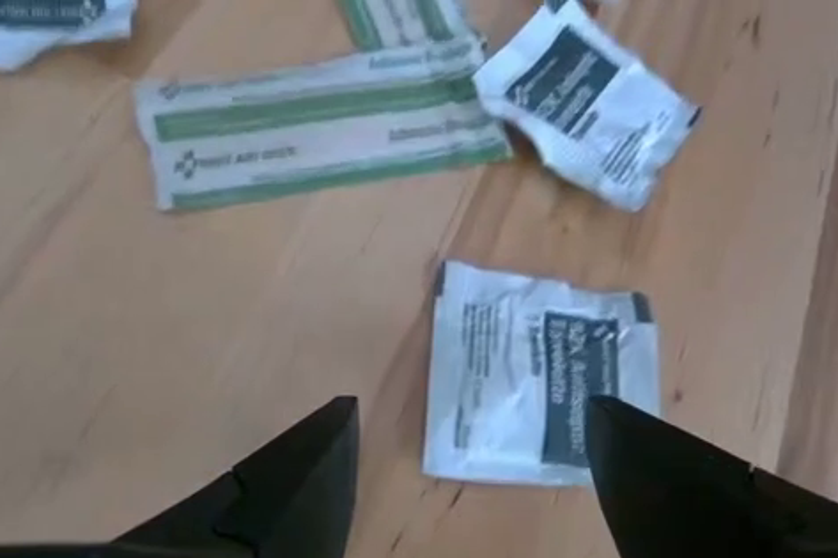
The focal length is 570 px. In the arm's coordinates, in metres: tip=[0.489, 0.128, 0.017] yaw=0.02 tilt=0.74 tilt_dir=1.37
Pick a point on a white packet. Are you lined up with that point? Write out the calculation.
White packet: at (541, 376)
Where the gripper would land, going straight down: (461, 431)
Offset right in the picture: about 0.019 m
Offset up in the picture: about 0.014 m
Picture right, in the arm's axes = (cos(yaw), sin(yaw)) = (cos(0.02), sin(0.02)) = (1.000, 0.020)
Picture up, in the arm's axes = (-sin(yaw), cos(yaw)) = (-0.020, 1.000)
Move = offset right * picture right + offset up * picture up = 0.019 * (1.000, 0.020) + 0.014 * (-0.020, 1.000) = (0.019, 0.014) m
Target = tip + move = (0.489, 0.128) + (0.019, 0.014) = (0.508, 0.142) m
Length of the move = sqrt(0.019^2 + 0.014^2) = 0.024 m
Lined up (within 0.02 m)? 0.024 >= 0.02, so no
